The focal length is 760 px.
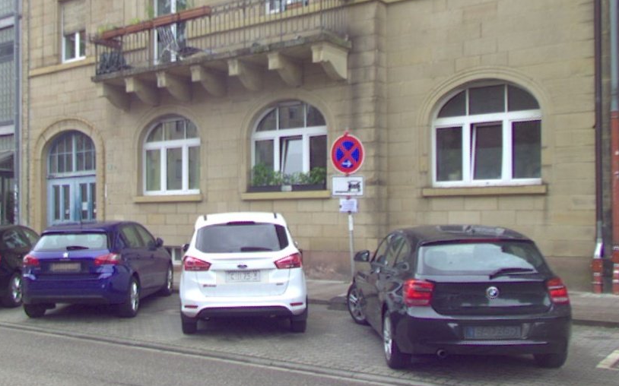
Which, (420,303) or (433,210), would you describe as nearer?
(420,303)

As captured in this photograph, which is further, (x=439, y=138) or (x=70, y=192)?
(x=70, y=192)

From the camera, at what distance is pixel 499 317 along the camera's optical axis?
7.46 metres

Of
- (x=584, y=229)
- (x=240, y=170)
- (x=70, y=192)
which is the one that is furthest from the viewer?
(x=70, y=192)

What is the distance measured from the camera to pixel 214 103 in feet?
55.6

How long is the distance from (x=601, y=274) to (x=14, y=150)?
52.0 ft

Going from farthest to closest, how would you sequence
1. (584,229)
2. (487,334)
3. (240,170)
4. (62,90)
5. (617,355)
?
(62,90)
(240,170)
(584,229)
(617,355)
(487,334)

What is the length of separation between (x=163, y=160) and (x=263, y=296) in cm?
918

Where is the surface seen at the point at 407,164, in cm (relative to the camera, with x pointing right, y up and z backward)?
(180, 53, -1502)

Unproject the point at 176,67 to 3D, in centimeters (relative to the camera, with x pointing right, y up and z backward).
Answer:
(-291, 266, -1628)

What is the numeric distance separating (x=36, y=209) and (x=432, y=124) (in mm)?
11768

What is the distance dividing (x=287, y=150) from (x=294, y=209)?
3501 millimetres

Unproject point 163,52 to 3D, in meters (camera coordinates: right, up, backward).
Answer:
(-3.69, 3.46, -18.93)

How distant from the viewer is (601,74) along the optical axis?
1340 centimetres

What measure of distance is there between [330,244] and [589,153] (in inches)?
191

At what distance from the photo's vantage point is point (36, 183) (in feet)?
68.2

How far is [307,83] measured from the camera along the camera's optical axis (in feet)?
51.6

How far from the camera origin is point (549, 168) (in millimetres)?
13701

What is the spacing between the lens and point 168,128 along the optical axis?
18.4 meters

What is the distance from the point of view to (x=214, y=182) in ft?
55.4

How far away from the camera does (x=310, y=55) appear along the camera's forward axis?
15.4 m

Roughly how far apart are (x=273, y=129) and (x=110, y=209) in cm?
454

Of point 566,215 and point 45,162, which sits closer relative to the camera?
point 566,215
